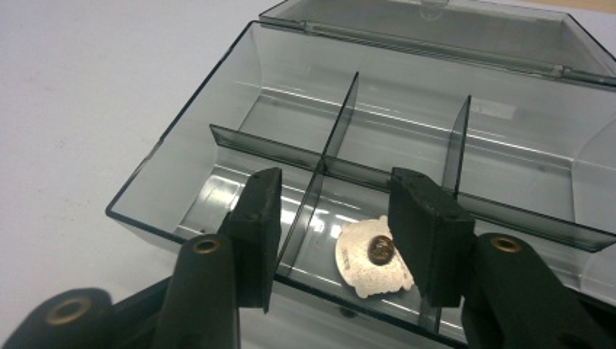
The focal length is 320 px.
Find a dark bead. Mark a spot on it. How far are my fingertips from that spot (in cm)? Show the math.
Where the fingertips would meet: at (332, 192), depth ~ 11.2 cm
Dark bead: at (384, 249), depth ~ 14.0 cm
Forward = object depth - fingertip depth = 14.0 - 11.2 = 2.8 cm
Right of the fingertips ~ 2.5 cm
Down from the fingertips ~ 2.7 cm
Total distance = sqrt(forward**2 + right**2 + down**2) = sqrt(2.8**2 + 2.5**2 + 2.7**2) = 4.6 cm
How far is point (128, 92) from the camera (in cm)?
21.2
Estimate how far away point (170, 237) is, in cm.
10.4
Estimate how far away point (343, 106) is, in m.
0.16
